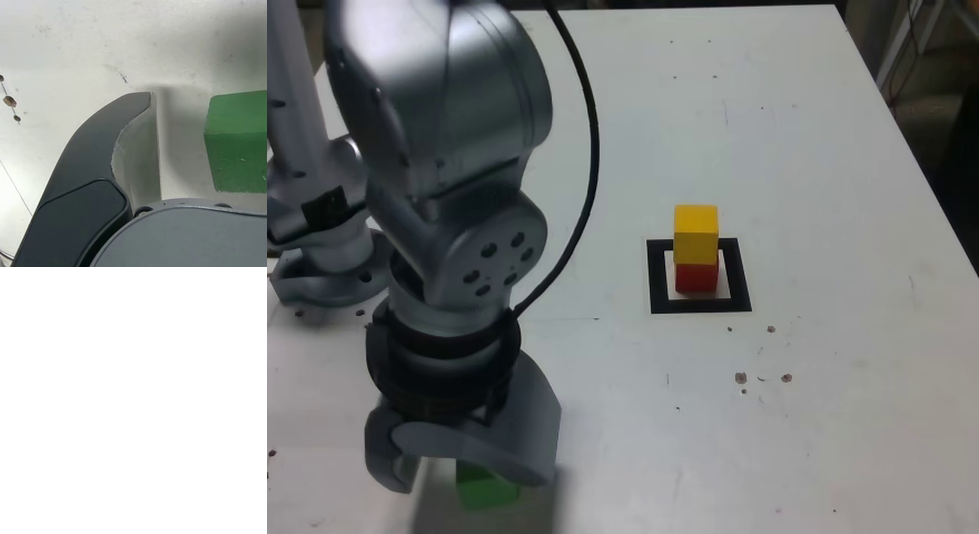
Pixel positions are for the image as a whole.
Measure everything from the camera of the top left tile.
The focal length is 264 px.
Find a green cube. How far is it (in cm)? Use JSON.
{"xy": [249, 139], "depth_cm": 12.0}
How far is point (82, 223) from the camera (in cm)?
6.4
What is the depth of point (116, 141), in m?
0.087
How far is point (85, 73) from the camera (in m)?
0.175
